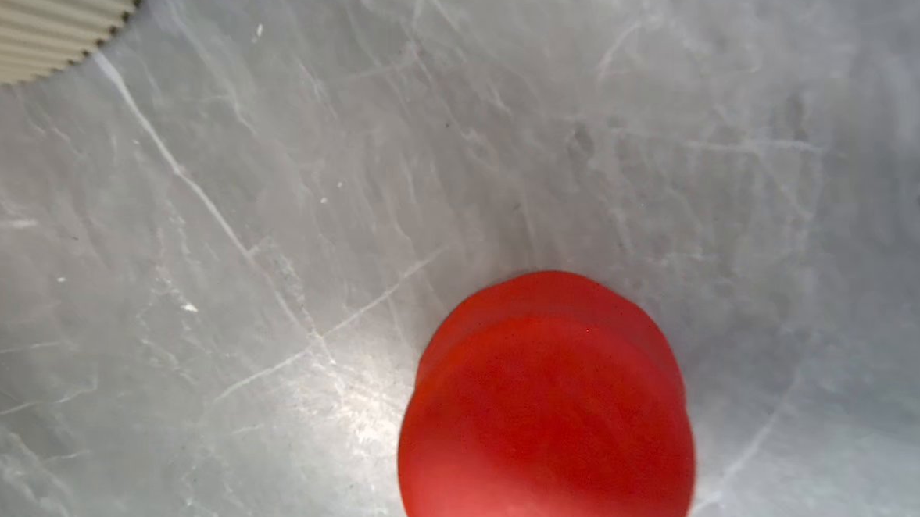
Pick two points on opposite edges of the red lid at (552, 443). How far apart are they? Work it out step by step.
Real size ≈ 6.4 cm
Edges: (397, 470), (689, 420)
Size in the image = √((689 - 397)² + (470 - 420)²) = 296 px
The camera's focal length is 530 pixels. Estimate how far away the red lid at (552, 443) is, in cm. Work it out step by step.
Depth = focal length · real size / size in the image = 530 · 6.4 / 296 = 11.5 cm
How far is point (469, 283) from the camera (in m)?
0.138
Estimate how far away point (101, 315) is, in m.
0.145
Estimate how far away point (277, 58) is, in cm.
13.1
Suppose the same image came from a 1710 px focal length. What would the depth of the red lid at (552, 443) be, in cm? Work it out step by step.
Depth = focal length · real size / size in the image = 1710 · 6.4 / 296 = 37.0 cm
